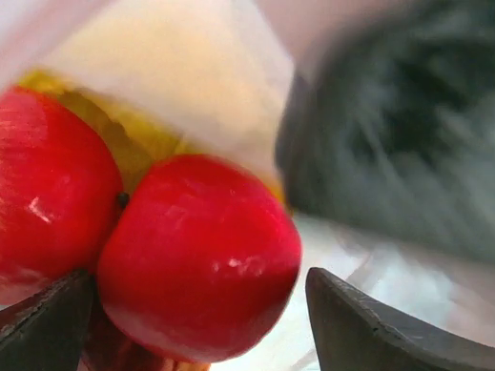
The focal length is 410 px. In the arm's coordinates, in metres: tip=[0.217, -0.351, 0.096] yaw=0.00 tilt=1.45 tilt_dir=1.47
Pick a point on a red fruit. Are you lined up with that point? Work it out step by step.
Red fruit: pixel (200, 259)
Where the gripper would land if lowered vertically: (198, 278)
Offset right in the picture ≈ -0.015 m
Offset up in the picture ≈ -0.005 m, ignoring height (the point only appears above the landing spot because of the viewpoint)
Picture right, in the arm's axes = (cos(yaw), sin(yaw)) = (cos(0.00), sin(0.00)) = (1.000, 0.000)
Picture up, in the arm's axes = (-sin(yaw), cos(yaw)) = (0.000, 1.000)
Move = offset right · picture right + offset up · picture up = -0.015 · (1.000, 0.000) + (-0.005) · (0.000, 1.000) = (-0.015, -0.005) m
New position = tip + move = (0.217, -0.351) + (-0.015, -0.005) = (0.202, -0.356) m
Distance to move = √((-0.015)² + (-0.005)²) = 0.016 m
Lined up (within 0.02 m)? 0.016 < 0.02, so yes
